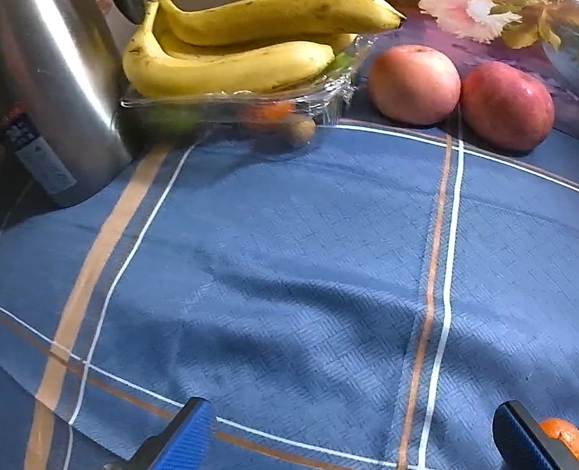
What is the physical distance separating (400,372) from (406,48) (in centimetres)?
23.4

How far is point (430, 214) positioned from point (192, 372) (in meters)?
0.17

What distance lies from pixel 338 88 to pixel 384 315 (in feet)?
0.48

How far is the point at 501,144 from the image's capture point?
219mm

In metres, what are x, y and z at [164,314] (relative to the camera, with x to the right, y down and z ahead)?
(-0.076, 0.043, 0.185)

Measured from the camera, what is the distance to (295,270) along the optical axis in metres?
0.19

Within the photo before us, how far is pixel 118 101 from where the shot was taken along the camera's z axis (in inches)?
9.67

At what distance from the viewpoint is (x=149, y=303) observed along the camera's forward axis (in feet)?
0.63

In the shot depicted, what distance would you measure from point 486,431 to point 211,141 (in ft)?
0.91

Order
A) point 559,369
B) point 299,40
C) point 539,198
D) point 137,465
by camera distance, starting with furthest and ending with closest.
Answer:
1. point 299,40
2. point 539,198
3. point 559,369
4. point 137,465

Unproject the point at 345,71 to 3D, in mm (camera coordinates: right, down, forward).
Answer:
(32, -111, 203)

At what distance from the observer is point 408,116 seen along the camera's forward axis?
0.24 m

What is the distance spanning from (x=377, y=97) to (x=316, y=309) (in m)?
0.17

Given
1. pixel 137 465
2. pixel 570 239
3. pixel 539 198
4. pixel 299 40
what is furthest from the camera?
pixel 299 40

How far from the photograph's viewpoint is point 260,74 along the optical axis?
0.21 m

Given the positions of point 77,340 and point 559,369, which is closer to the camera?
point 559,369

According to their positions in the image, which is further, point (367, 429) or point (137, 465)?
point (367, 429)

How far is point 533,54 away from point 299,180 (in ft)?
0.79

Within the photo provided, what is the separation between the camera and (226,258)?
0.20 metres

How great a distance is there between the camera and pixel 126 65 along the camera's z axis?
0.23 meters

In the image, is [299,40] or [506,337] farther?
[299,40]

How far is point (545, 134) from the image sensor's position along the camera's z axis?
0.20 m

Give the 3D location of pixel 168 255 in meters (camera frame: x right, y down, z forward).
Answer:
(-0.080, 0.010, 0.209)
